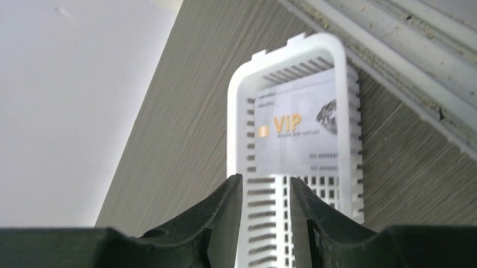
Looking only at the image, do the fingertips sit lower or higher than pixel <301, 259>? higher
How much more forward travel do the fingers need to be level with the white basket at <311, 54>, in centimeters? 8.0
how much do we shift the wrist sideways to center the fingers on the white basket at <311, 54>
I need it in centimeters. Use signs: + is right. +3.0
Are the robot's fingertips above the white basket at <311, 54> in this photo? no
